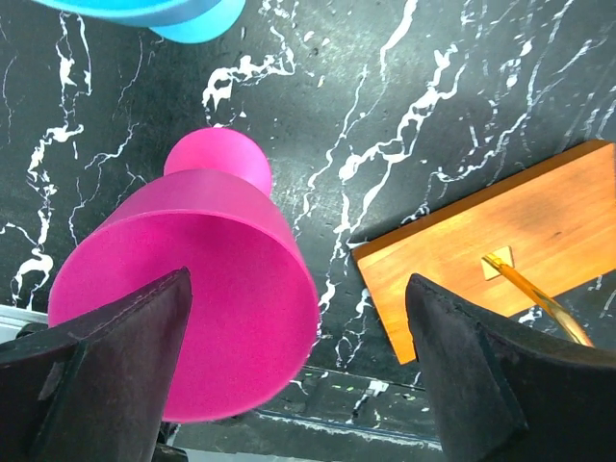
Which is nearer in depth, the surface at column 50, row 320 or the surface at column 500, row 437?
surface at column 500, row 437
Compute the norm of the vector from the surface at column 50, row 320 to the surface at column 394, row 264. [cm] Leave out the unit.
23.2
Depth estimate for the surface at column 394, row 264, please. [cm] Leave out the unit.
29.2
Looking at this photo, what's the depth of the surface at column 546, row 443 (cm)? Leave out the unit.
6.6
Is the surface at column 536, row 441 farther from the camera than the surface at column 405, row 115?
No.
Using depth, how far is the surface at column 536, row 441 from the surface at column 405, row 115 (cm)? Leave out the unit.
23.6
